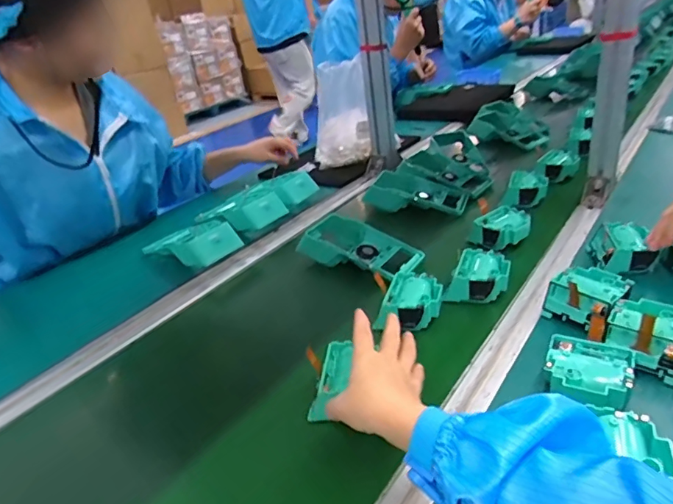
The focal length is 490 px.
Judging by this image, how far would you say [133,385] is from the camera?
2.650ft

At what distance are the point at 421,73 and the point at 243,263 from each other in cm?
116.7

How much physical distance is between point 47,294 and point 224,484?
448mm

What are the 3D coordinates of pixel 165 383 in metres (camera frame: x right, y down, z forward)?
(-0.278, 0.215, 0.821)

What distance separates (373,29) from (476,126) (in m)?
0.383

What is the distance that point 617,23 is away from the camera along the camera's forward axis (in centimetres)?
74.9

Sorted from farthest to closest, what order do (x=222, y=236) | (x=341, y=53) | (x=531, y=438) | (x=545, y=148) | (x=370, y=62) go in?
(x=341, y=53) > (x=545, y=148) > (x=370, y=62) > (x=222, y=236) > (x=531, y=438)

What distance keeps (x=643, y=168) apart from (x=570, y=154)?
272mm

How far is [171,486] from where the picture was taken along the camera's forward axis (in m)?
0.827

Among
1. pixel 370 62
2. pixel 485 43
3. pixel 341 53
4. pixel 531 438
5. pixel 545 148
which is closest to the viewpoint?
pixel 531 438

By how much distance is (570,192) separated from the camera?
0.890 metres

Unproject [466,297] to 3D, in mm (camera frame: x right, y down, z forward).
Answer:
(166, 58, 610)

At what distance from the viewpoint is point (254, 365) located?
0.856 meters

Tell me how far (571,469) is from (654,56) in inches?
89.90

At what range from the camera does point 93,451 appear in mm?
804

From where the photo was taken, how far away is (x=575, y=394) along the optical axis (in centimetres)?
42.1

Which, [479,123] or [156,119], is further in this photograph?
[479,123]

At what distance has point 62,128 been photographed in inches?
32.84

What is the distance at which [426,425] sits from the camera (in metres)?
0.342

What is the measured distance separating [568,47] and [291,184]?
2025 mm

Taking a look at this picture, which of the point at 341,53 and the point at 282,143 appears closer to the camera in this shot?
the point at 282,143

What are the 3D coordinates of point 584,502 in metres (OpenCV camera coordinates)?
(0.131, 0.133, 0.250)

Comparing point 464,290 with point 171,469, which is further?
point 171,469
